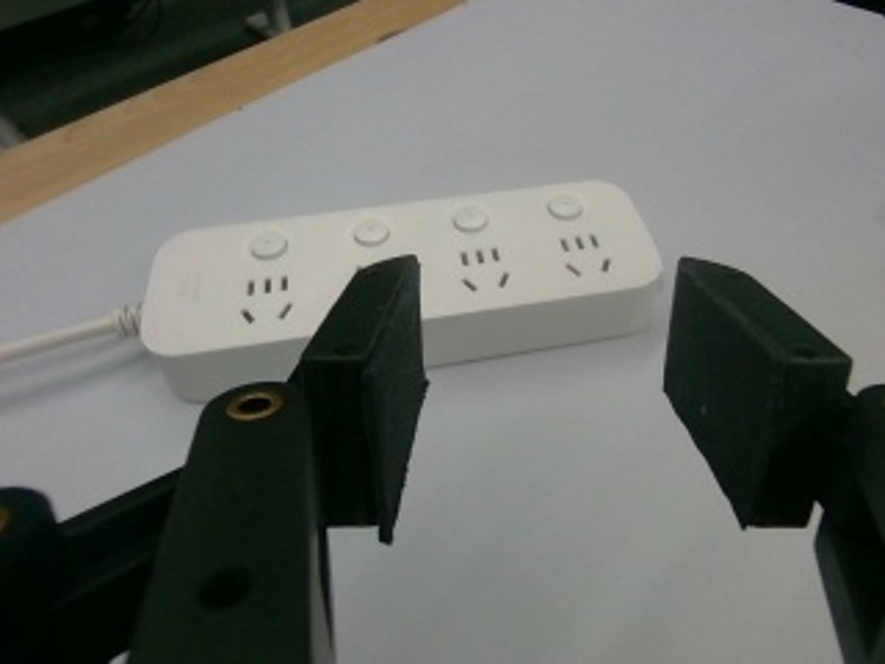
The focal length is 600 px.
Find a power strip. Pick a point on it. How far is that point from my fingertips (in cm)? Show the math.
Where the fingertips would meet: pixel (557, 343), depth: about 11.2 cm
Power strip: pixel (540, 261), depth: about 24.6 cm
Forward = object depth - fingertip depth = 24.6 - 11.2 = 13.4 cm
Right of the fingertips: about 0.5 cm
Down from the fingertips: about -3.1 cm
Total distance = sqrt(forward^2 + right^2 + down^2) = sqrt(13.4^2 + 0.5^2 + (-3.1)^2) = 13.8 cm
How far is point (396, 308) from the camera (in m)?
0.094
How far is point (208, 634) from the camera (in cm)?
4.7
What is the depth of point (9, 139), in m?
1.368
